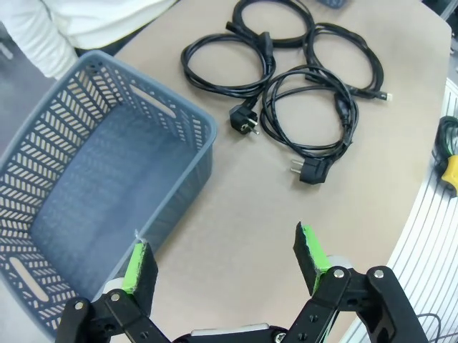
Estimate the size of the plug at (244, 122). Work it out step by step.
Real span ≈ 4.2 cm
Endpoints: (244, 106), (244, 134)
Span in pixels = 134 - 106 = 28 px
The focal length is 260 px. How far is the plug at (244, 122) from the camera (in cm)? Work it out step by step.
Depth = focal length × real span / span in pixels = 260 × 4.2 / 28 = 39.0 cm
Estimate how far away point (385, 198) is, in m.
0.36
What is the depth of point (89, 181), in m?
0.36
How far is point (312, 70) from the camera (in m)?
0.40
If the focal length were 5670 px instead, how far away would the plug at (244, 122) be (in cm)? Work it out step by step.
Depth = focal length × real span / span in pixels = 5670 × 4.2 / 28 = 850.5 cm
